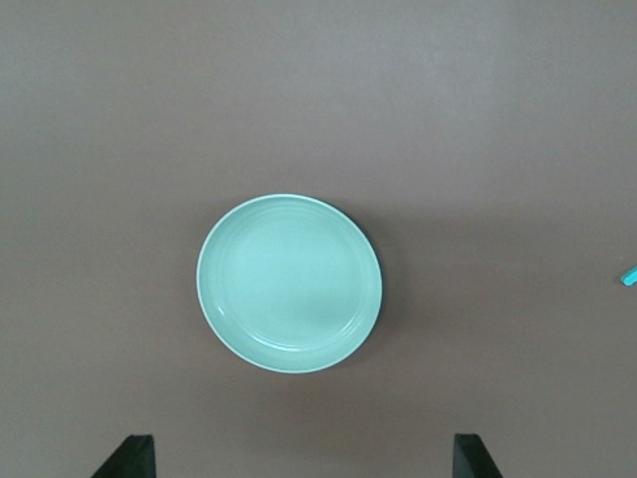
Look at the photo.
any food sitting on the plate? No, the plate is empty.
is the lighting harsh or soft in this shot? soft, diffuse shadows
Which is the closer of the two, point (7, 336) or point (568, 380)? point (568, 380)
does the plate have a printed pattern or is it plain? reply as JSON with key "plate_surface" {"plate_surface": "plain"}
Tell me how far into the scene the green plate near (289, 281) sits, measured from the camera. approx. 55.4cm
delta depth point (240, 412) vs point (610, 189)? approx. 11.4cm
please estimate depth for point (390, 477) approx. 59.4cm
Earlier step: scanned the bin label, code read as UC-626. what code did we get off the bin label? UC-626
